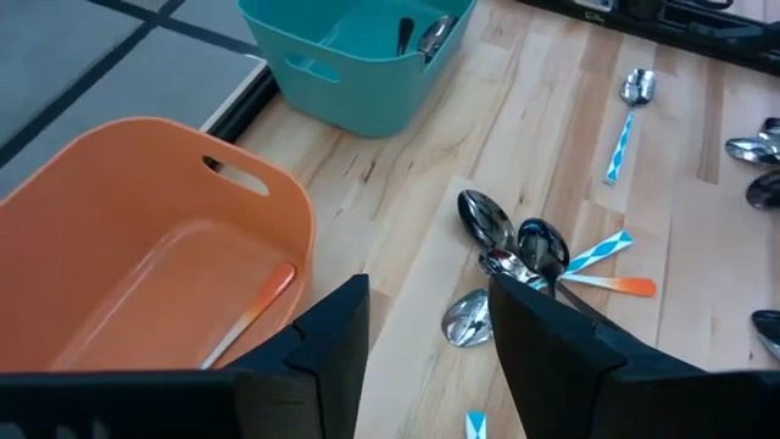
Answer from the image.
**Question:** Determine the displacement, expressed in the gripper frame, that brings the fingertips to the teal bin at (358, 85).
(A) 42 mm to the left, 51 mm up, 270 mm forward
(B) 42 mm to the left, 51 mm down, 270 mm forward
(C) 42 mm to the right, 51 mm up, 270 mm forward
(D) 42 mm to the right, 51 mm down, 270 mm forward
**Answer:** A

**Question:** Tell me how far the end effector's fingertips are from the orange handle at (280, 278).
(A) 47 mm
(B) 261 mm
(C) 147 mm
(D) 83 mm
**Answer:** B

**Question:** left/right distance from the fingertips to the teal-and-white patterned handle at (613, 171)
(A) 223 mm to the right
(B) 223 mm to the left
**Answer:** A

